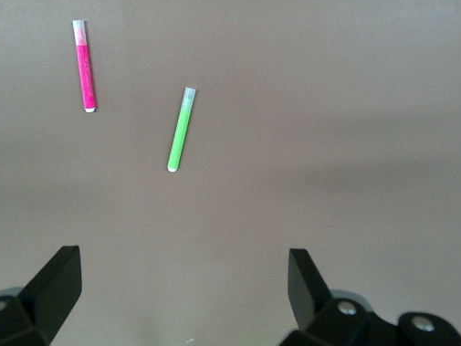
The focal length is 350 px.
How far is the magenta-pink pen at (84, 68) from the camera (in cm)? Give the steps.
Real size ~ 13.3 cm
Edge pixels: (78, 20), (90, 112)
Size in the image = sqrt((90 - 78)**2 + (112 - 20)**2) = 93 px
Depth = focal length * real size / size in the image = 350 * 13.3 / 93 = 50.1 cm
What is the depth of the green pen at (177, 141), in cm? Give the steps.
Real size ~ 13.3 cm
Edge pixels: (171, 171), (190, 87)
Size in the image = sqrt((190 - 171)**2 + (171 - 87)**2) = 86 px
Depth = focal length * real size / size in the image = 350 * 13.3 / 86 = 54.1 cm
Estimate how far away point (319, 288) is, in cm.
11.6
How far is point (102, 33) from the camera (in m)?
0.512
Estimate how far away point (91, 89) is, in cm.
52.3
